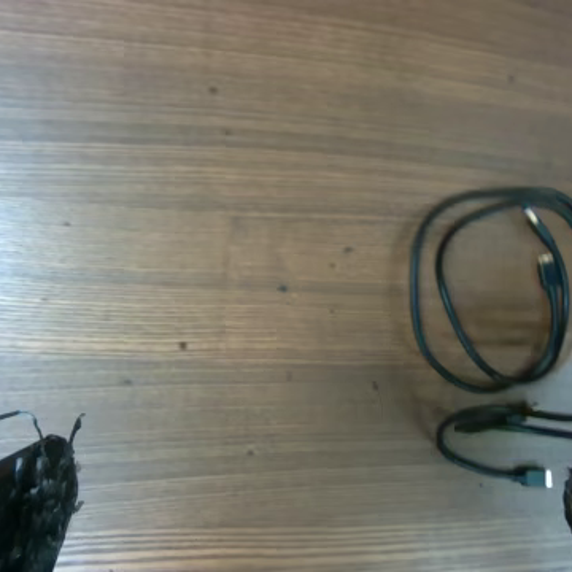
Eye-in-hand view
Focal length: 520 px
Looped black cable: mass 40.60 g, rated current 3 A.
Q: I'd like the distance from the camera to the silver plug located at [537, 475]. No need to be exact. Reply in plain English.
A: Around 42 centimetres.
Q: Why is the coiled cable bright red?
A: It isn't red, it's black.
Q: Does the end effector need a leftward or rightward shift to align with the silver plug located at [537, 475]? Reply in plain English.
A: right
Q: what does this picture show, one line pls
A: A wrist-camera view looking down at a wood-grain surface with black cables on the right and a dark, rough-edged gripper part at the lower left.
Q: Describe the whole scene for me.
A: A brown wood-grain surface with small dark specks fills most of the view. Black cables with metal-tipped connectors lie at the right, one of them looped into a coil. A dark, ragged-looking object pokes in at the lower left, and a bit of something dark shows at the right edge.
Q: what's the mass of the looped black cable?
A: 40.60 g
